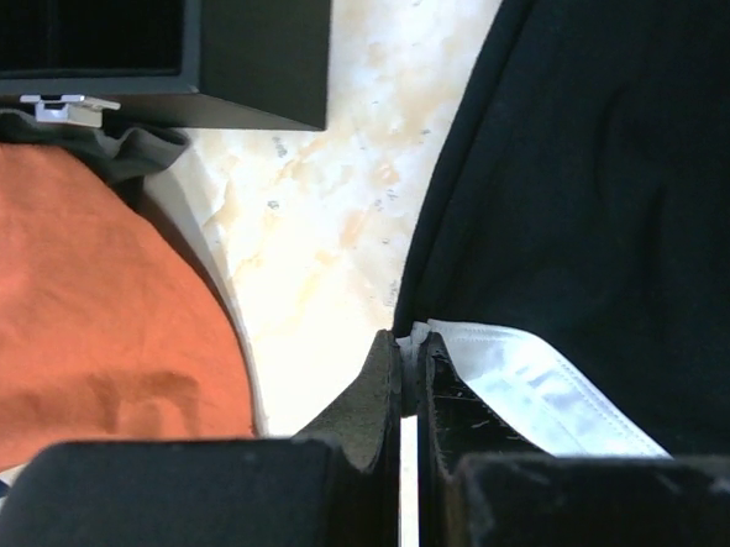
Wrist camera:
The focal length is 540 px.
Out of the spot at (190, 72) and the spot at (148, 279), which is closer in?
Should be the spot at (190, 72).

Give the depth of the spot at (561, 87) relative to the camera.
17.4 cm from the camera.

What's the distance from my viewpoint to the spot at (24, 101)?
Depth: 19.6 cm.

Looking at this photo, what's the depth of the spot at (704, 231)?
Depth: 17.2 cm.

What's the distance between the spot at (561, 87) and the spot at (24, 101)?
Roughly 18.6 cm.

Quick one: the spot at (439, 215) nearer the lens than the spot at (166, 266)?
Yes.

